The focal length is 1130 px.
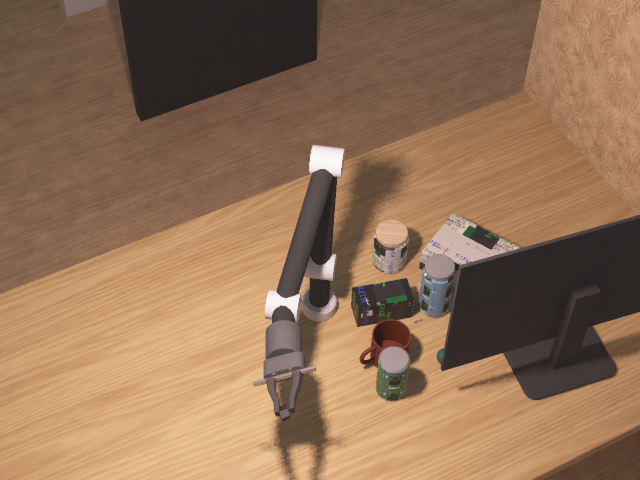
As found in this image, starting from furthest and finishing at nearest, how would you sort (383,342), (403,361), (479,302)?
(383,342), (403,361), (479,302)

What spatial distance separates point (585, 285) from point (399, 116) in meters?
1.720

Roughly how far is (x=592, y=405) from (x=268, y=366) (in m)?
0.746

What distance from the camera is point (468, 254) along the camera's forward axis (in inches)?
102.87

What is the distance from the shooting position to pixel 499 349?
2.387m

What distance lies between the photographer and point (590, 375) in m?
2.480

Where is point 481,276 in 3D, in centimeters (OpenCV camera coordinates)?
(30.5, 6.9, 213.8)

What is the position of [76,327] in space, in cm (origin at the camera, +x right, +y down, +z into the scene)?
(-54.8, 19.7, 255.2)

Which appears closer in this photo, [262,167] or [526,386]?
[526,386]

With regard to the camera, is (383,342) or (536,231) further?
(536,231)

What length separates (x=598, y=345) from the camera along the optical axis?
2.529m

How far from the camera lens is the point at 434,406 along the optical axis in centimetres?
243.8

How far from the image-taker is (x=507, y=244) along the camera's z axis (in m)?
2.633

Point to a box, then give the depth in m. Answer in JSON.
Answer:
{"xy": [382, 302], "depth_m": 2.517}

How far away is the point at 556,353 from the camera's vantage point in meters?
2.446

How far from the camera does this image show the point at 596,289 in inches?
90.19

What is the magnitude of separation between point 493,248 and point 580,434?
47.6 cm

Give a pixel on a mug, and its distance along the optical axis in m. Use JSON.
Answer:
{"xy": [385, 338], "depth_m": 2.531}

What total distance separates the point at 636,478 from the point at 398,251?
1042mm
